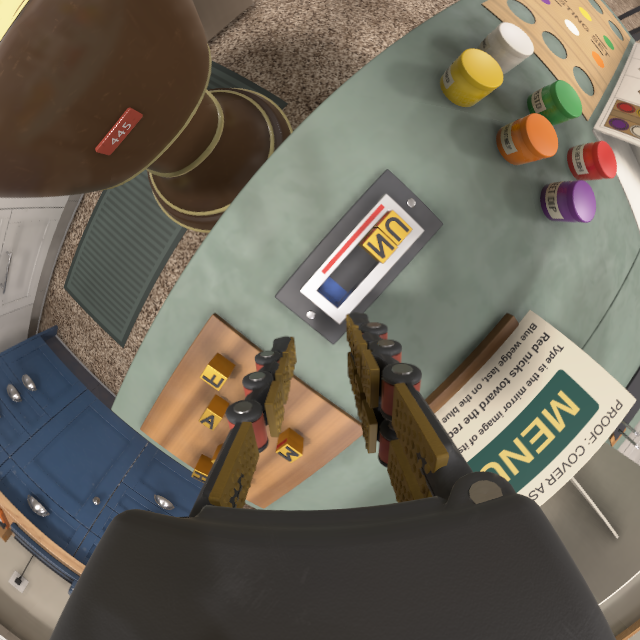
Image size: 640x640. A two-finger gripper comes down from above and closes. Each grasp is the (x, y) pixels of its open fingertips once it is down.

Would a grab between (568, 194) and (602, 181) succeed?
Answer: No

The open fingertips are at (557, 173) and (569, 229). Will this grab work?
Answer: Yes

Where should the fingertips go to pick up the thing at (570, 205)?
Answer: [[559, 172], [567, 231]]

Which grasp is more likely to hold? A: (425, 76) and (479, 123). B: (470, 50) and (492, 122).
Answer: B

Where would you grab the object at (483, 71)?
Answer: [[441, 58], [492, 105]]

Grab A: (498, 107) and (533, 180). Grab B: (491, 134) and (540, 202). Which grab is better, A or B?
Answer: A

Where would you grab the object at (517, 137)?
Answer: [[507, 112], [536, 171]]

